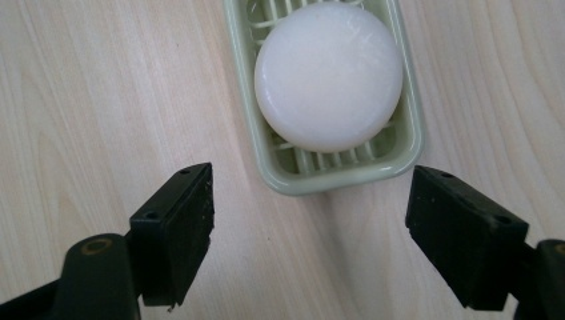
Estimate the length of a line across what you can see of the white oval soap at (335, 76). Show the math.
Physical size: about 6.3 cm
Edge pixels: (255, 76), (401, 76)
Size in the image = 401 - 255 = 146 px
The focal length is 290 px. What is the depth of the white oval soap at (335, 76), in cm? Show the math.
Depth = focal length * physical size / size in the image = 290 * 6.3 / 146 = 12.5 cm
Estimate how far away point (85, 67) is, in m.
0.182
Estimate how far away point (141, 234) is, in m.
0.065
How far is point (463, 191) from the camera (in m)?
0.077
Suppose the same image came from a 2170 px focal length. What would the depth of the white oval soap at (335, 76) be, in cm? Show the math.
Depth = focal length * physical size / size in the image = 2170 * 6.3 / 146 = 93.6 cm
